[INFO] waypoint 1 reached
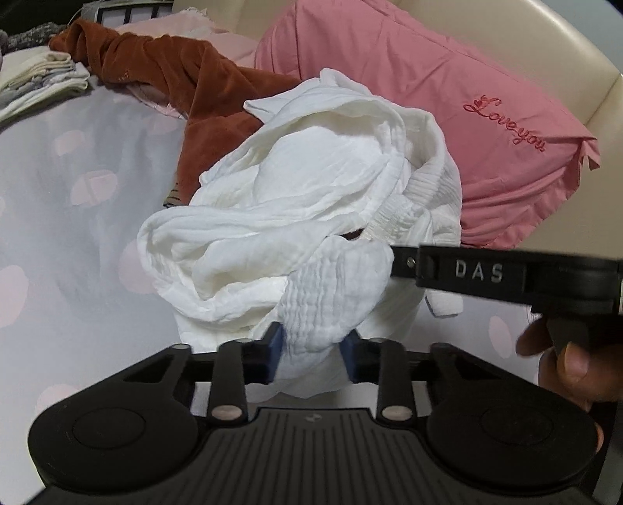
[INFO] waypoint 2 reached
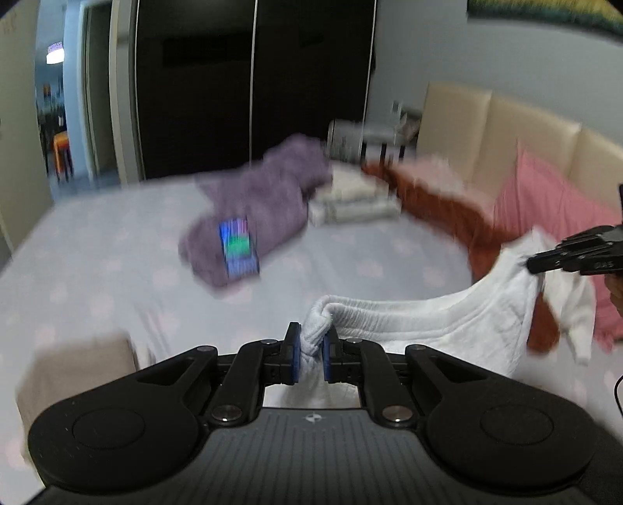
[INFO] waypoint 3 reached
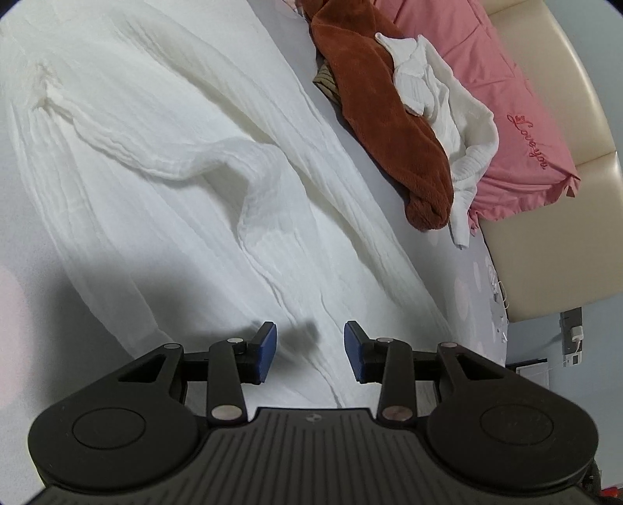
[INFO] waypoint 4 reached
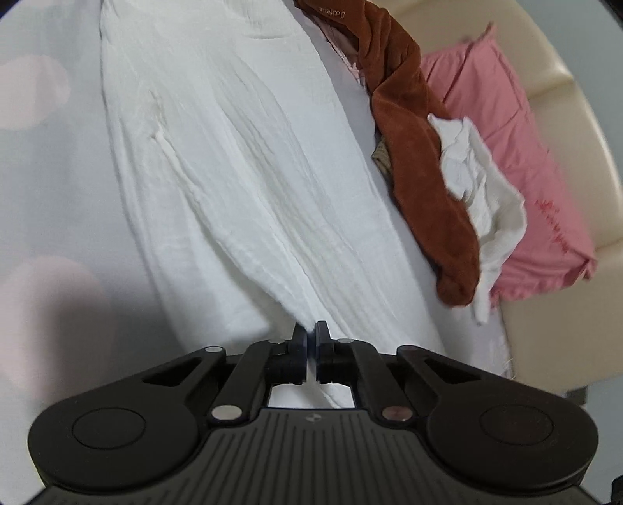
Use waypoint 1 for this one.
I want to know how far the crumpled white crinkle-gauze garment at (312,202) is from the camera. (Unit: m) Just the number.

0.194

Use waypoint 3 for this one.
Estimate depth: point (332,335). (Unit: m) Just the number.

0.199

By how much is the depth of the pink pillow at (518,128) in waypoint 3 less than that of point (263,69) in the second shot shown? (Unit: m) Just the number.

1.357

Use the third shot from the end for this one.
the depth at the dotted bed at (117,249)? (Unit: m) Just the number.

0.714

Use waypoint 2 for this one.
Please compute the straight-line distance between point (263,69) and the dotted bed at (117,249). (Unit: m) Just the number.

1.777

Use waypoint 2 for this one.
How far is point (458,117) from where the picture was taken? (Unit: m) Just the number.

1.186

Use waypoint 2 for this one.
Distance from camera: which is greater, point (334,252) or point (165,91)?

point (165,91)

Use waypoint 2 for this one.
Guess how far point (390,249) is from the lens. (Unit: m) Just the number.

0.815

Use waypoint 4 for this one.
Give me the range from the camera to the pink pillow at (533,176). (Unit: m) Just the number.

0.509

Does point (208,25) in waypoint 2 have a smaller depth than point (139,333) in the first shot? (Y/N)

N

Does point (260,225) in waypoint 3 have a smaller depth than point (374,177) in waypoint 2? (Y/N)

Y

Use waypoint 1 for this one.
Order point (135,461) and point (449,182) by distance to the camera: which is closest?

point (135,461)

